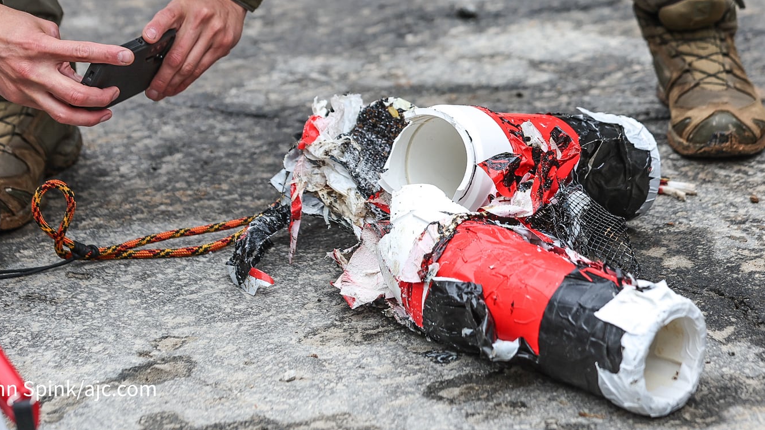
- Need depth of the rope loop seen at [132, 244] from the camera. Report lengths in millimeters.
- Maybe 1396 mm.
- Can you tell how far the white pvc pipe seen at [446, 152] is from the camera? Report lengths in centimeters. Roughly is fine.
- 139 cm from the camera.
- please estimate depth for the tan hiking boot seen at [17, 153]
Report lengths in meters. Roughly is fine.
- Looks like 1.54 m.
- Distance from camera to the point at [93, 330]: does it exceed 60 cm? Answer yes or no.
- Yes
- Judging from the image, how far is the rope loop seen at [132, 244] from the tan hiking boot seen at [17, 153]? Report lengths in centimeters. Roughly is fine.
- roughly 24 cm
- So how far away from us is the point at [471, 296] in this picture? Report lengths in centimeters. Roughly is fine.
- Around 114 cm.
